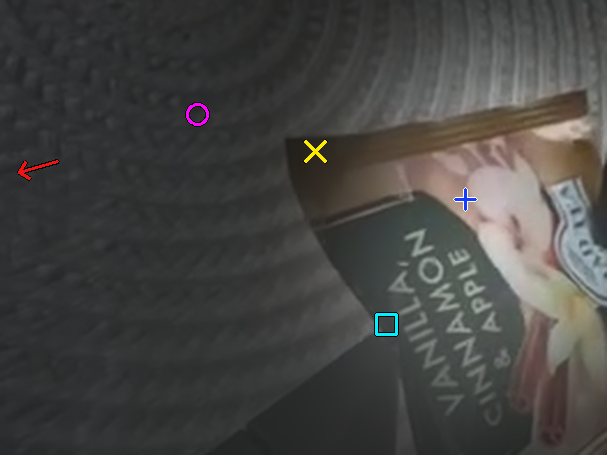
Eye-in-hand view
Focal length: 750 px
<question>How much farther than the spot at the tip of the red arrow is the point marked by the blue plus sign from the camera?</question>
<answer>approximately 0.8 inches</answer>
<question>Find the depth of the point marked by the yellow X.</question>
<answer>approximately 4.9 inches</answer>
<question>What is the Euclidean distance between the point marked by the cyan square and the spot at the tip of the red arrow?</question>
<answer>approximately 2.2 inches</answer>
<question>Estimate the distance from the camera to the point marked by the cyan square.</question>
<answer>approximately 4.7 inches</answer>
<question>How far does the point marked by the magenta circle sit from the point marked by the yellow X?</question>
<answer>approximately 0.8 inches</answer>
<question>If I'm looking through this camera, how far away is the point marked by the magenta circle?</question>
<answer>approximately 4.7 inches</answer>
